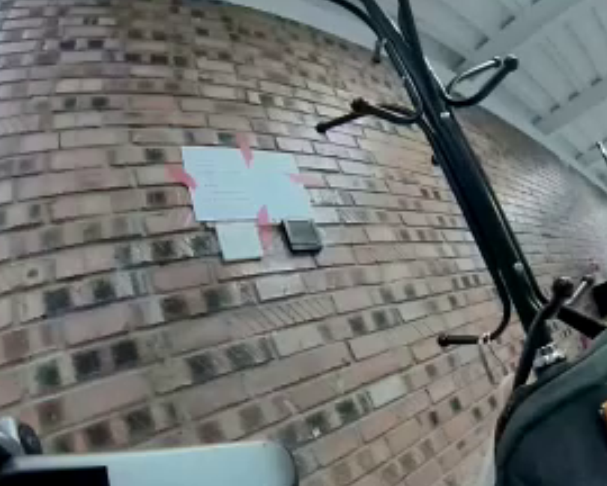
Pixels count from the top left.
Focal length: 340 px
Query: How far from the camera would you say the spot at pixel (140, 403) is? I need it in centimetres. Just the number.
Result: 54
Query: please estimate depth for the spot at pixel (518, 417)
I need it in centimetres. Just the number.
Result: 24
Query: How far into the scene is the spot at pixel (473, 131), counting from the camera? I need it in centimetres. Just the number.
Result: 179
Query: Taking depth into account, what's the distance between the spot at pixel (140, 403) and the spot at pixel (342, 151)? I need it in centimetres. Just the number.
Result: 88
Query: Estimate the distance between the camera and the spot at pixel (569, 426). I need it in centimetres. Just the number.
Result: 20
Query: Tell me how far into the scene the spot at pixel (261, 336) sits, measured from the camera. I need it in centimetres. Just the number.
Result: 69
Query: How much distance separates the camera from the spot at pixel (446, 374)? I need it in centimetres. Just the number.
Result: 83
